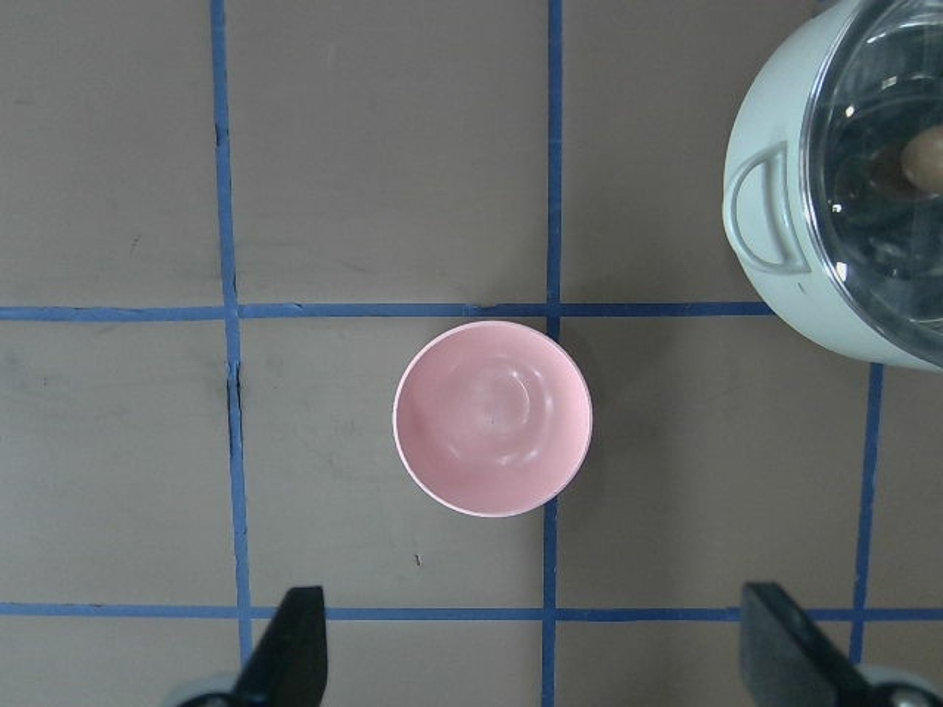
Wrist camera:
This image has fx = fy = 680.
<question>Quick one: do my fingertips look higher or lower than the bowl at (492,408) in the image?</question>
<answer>Lower</answer>
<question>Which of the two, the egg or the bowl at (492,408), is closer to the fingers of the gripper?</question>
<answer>The bowl</answer>
